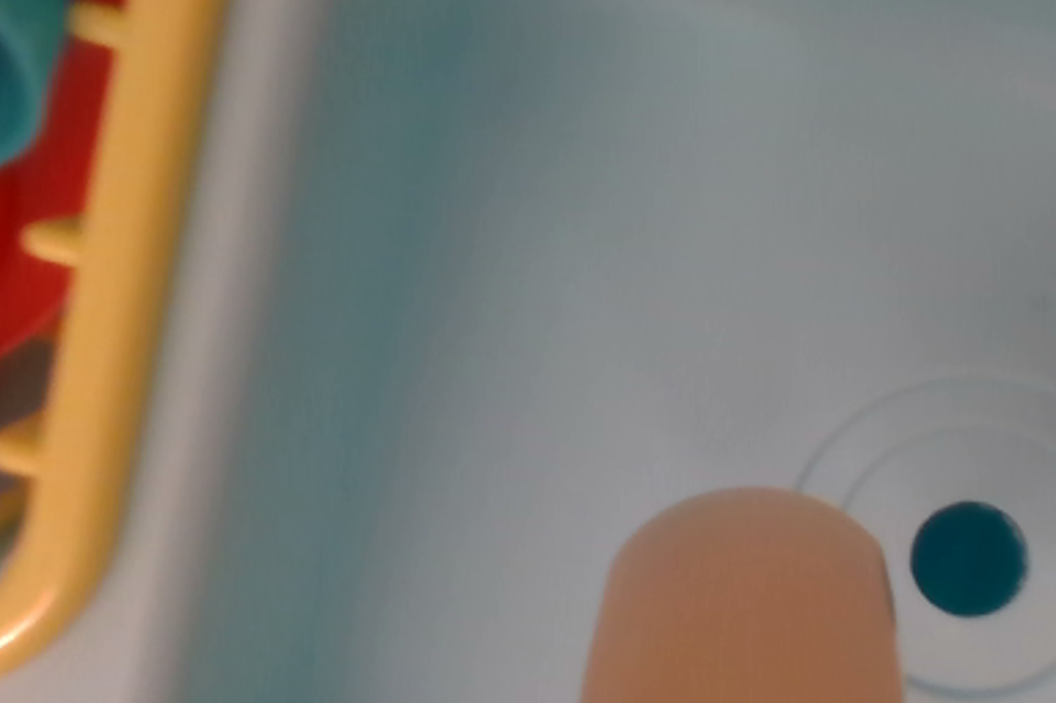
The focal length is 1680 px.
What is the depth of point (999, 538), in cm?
25.8
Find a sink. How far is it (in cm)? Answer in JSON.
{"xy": [406, 130], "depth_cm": 23.0}
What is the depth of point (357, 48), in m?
0.204
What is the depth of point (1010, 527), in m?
0.258
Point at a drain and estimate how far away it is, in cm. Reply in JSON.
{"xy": [969, 558], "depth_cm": 25.9}
